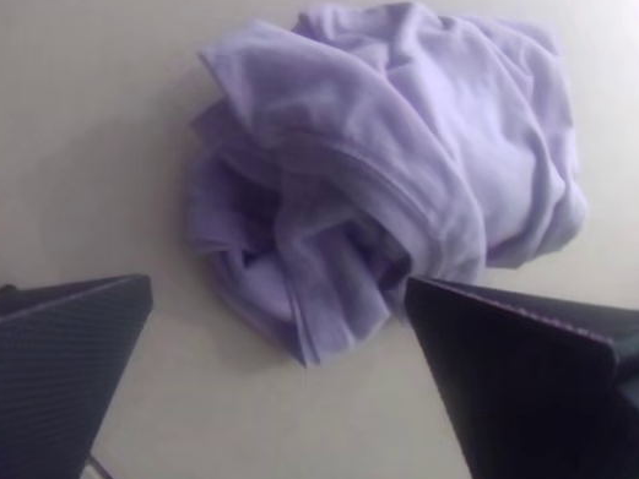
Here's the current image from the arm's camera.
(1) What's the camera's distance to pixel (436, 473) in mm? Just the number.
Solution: 292
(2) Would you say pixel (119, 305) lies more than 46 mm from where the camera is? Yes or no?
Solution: Yes
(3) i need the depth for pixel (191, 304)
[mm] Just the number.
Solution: 266
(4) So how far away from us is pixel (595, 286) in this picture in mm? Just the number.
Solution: 276
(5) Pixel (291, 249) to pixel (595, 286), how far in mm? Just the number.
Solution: 240
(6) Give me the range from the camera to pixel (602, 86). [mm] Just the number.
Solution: 255
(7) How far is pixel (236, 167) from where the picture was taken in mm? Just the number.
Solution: 215
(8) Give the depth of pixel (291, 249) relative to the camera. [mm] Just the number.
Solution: 213
